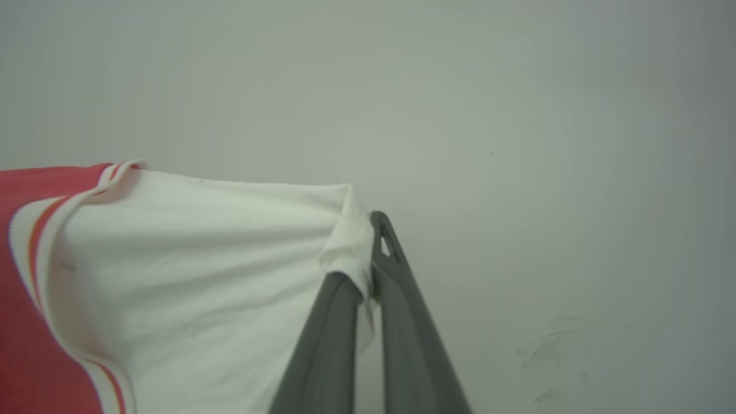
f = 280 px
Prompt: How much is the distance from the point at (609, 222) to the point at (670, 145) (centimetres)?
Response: 11.2

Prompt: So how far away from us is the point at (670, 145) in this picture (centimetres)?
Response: 30.6

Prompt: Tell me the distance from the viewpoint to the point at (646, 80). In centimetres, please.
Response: 32.8

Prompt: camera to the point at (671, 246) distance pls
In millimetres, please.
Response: 339

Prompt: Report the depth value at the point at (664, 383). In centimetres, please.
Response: 40.3

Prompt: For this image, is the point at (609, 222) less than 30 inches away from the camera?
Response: yes

